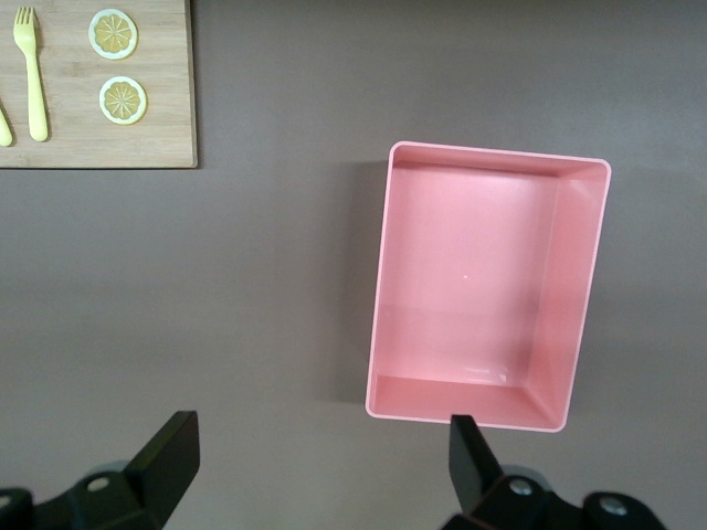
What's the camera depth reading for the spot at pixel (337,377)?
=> It's 24.1 inches away.
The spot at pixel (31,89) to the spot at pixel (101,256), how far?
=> They're about 8.8 inches apart.
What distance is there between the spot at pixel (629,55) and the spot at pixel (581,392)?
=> About 17.9 inches, straight-line.
